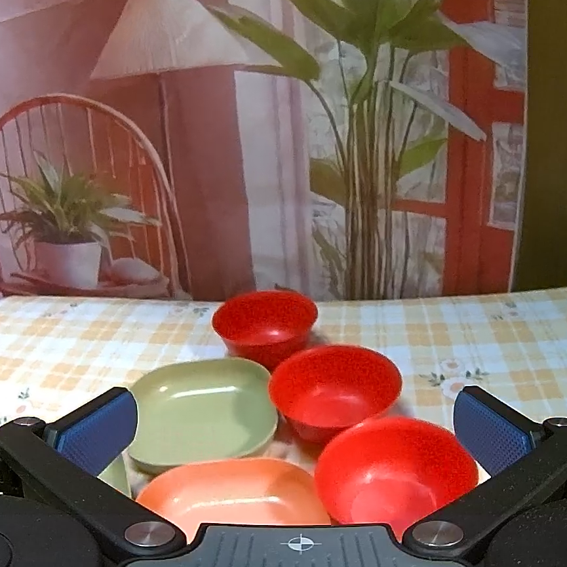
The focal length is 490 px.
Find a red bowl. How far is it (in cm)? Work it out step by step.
Pixel: (326, 389)
Edges: (282, 413), (387, 358)
Size in the image = √((387 - 282)² + (413 - 358)²) = 119 px
True size ≈ 11.2 cm
Depth = focal length · true size / size in the image = 490 · 11.2 / 119 = 46.1 cm
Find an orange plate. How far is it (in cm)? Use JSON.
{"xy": [261, 489], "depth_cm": 37.4}
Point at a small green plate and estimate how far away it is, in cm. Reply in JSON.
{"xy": [206, 410], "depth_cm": 47.6}
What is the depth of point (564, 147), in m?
0.628
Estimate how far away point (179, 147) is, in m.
0.691
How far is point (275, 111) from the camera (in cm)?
64.8
